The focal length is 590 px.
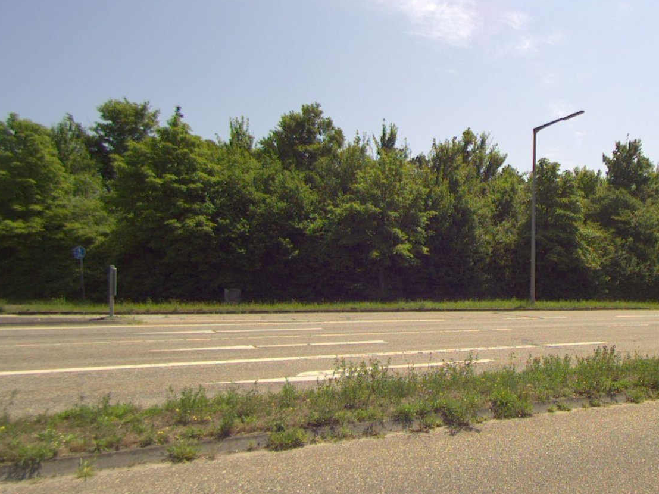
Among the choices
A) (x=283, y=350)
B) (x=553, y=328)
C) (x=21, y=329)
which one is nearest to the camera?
(x=283, y=350)

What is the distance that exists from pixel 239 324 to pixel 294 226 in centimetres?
1499

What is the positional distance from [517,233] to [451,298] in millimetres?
8100

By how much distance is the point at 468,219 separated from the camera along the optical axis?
3274 centimetres

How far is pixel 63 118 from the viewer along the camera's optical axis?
40233 mm

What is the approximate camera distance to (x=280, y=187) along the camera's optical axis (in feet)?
103

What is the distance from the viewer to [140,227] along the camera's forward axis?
2910 cm

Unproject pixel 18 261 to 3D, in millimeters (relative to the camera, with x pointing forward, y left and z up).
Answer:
(32968, 16019, -791)

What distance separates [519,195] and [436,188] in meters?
10.5

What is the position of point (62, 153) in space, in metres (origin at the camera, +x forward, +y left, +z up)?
(39.36, 16.42, 5.57)

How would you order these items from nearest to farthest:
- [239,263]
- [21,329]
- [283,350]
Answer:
1. [283,350]
2. [21,329]
3. [239,263]

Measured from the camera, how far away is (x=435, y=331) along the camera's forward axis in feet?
48.3

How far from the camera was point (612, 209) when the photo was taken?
38682 millimetres

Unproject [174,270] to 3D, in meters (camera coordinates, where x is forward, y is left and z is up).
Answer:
(30.75, 7.67, -1.15)

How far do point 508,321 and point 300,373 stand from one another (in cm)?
1147

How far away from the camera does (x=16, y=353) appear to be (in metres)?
10.4

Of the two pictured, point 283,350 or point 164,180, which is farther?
point 164,180

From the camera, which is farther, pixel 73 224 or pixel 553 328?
pixel 73 224

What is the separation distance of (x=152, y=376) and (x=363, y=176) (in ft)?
78.8

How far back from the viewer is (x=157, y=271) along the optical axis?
3058 centimetres

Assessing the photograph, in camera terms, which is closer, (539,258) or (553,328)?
(553,328)

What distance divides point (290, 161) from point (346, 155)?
11.0 feet

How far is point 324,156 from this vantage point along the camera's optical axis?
36632mm
